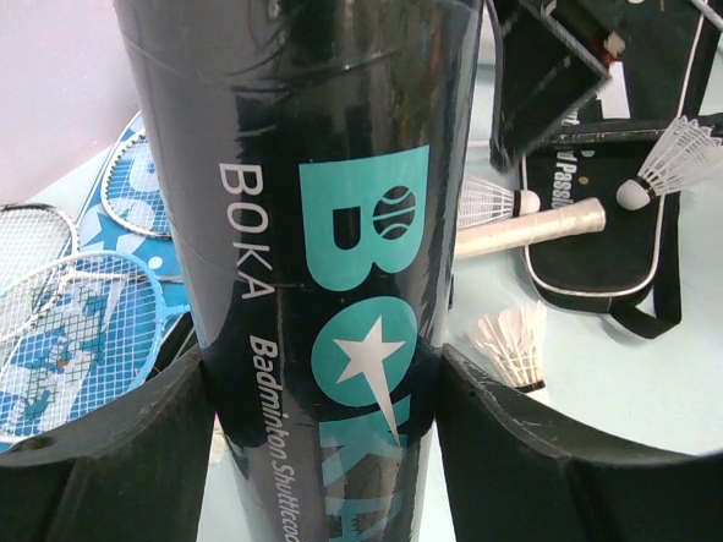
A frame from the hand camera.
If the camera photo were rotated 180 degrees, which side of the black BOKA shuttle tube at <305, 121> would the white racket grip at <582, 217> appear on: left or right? left
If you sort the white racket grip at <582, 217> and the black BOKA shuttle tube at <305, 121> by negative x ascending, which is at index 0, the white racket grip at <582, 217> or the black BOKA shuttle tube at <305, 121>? the white racket grip
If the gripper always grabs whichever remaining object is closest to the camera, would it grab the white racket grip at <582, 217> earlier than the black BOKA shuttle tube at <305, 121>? no
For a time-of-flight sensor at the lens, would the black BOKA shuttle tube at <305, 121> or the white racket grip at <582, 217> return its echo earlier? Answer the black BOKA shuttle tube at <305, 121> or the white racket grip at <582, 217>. the black BOKA shuttle tube
